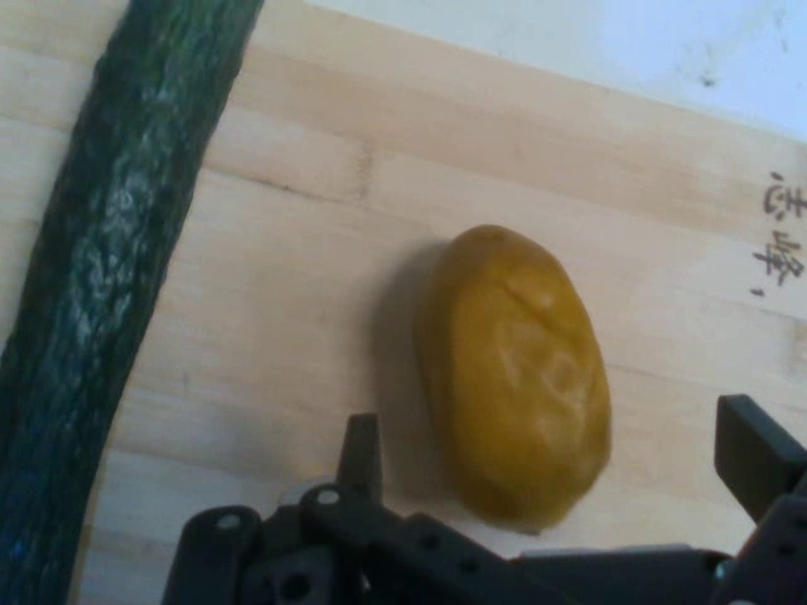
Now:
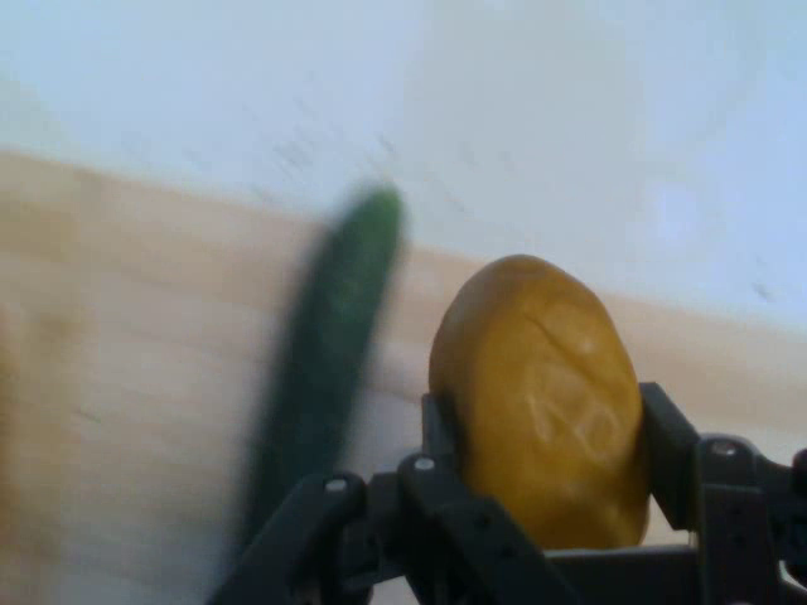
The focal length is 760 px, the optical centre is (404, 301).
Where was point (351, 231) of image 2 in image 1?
out of view
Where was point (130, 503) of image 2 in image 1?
out of view
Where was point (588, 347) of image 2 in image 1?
moved
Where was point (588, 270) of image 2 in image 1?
[491, 30]
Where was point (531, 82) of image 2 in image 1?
out of view
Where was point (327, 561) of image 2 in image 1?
on the gripper
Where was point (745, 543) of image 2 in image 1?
on the gripper
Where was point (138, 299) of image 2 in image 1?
out of view
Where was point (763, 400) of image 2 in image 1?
[693, 196]
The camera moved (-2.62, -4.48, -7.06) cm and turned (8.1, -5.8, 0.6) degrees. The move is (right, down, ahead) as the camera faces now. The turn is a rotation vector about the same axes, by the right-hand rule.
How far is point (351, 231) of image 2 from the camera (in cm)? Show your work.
Same point in image 1: out of view, so can't triangulate
Depth: about 32.0 cm
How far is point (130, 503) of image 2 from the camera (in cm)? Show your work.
Same point in image 1: out of view, so can't triangulate
Depth: about 31.4 cm
